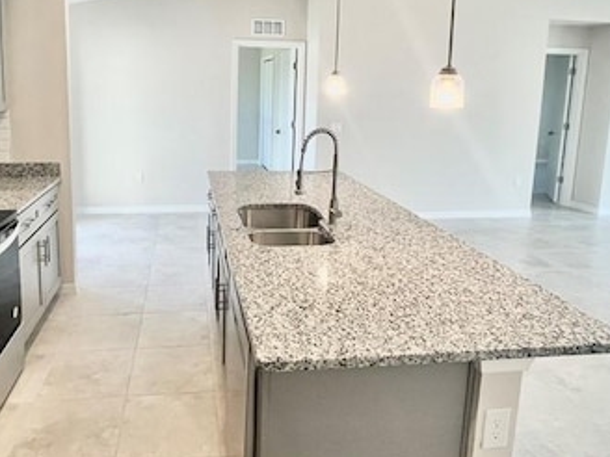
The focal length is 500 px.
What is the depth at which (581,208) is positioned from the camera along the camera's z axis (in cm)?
721

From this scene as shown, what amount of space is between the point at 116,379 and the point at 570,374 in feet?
8.33

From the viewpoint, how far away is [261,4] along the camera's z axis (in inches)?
222

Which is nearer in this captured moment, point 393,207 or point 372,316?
point 372,316

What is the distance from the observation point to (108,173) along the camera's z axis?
228 inches

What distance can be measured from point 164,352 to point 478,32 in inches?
195

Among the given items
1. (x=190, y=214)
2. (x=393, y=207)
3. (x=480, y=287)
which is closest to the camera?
(x=480, y=287)

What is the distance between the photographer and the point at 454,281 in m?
1.80

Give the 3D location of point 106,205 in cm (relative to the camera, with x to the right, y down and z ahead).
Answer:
(-243, -30, 591)

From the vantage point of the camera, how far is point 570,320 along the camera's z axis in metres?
1.55

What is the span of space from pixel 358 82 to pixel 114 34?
284cm

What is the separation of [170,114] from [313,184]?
3.08m

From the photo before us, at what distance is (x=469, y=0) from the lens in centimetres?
565

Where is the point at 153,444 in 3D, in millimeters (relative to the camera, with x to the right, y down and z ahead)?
(-680, 924, 2305)

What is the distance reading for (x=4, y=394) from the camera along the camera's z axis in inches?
95.6

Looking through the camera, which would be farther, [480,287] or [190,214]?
[190,214]

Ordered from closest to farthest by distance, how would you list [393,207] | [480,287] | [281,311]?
[281,311] < [480,287] < [393,207]

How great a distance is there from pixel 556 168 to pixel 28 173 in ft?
22.7

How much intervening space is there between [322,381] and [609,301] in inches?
143

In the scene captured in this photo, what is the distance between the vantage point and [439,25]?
5.61 m

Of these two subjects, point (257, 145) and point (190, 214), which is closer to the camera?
point (190, 214)

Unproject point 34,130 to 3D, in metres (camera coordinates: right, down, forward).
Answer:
(-1.90, -0.69, 3.28)

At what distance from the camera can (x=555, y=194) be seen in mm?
7608
